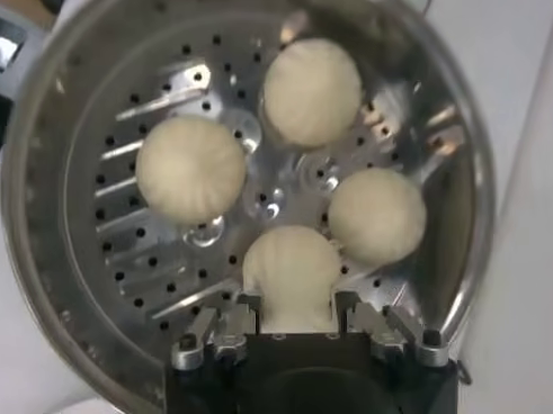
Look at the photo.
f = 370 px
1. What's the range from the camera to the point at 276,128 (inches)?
10.6 inches
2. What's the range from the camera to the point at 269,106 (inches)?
10.4 inches
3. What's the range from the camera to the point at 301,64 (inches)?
9.8 inches
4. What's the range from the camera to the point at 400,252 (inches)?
10.1 inches
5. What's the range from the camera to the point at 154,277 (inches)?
10.7 inches
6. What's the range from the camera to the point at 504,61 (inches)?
20.1 inches
